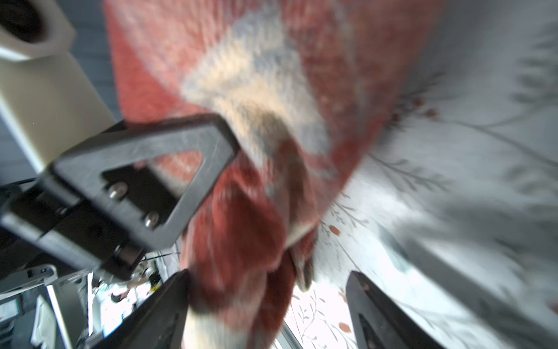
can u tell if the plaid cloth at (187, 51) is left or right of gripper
Left
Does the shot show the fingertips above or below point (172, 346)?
Above
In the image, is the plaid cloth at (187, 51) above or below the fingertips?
Above
